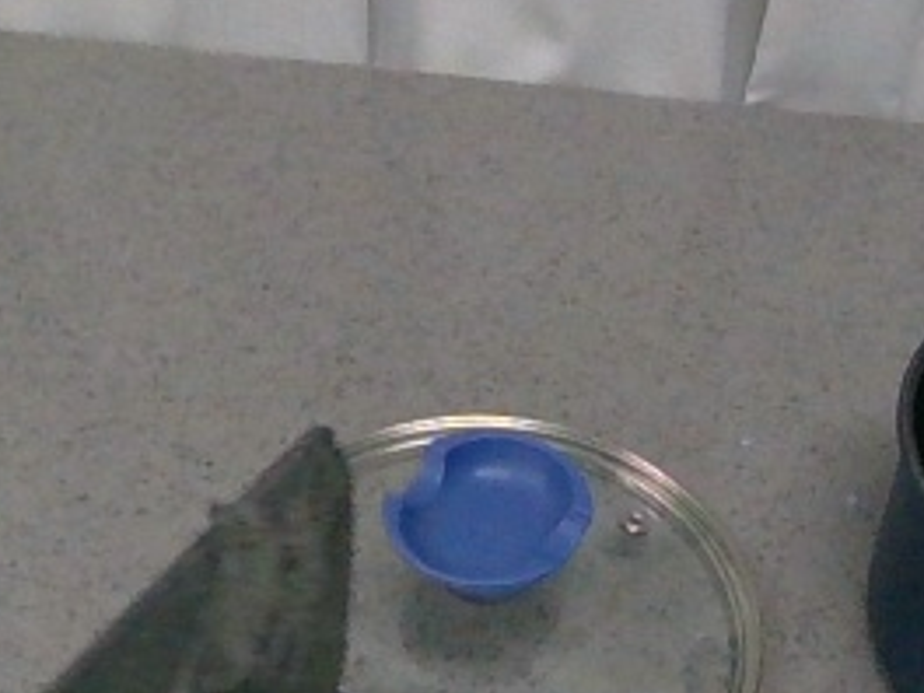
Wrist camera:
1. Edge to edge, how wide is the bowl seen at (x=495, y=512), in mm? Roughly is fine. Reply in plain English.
Approximately 55 millimeters.
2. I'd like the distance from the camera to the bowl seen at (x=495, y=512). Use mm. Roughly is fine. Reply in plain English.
About 413 millimeters from the camera.
